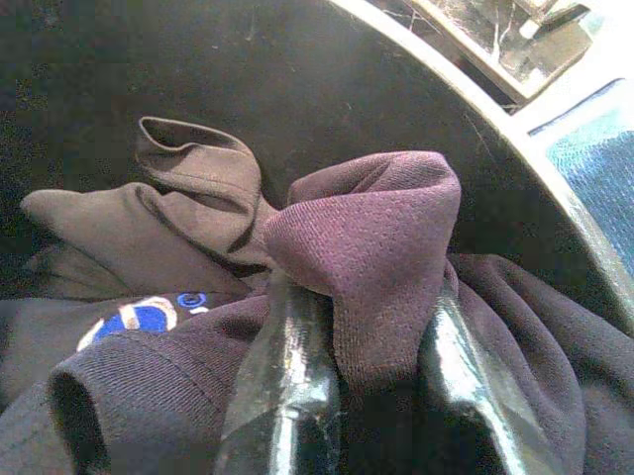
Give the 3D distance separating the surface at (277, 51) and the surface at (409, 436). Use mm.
151mm

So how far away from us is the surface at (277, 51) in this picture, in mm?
164mm

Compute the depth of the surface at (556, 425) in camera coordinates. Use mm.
74mm

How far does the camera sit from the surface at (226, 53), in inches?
6.9in

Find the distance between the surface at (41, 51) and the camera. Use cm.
17.2cm

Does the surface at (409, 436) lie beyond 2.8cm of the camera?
Yep

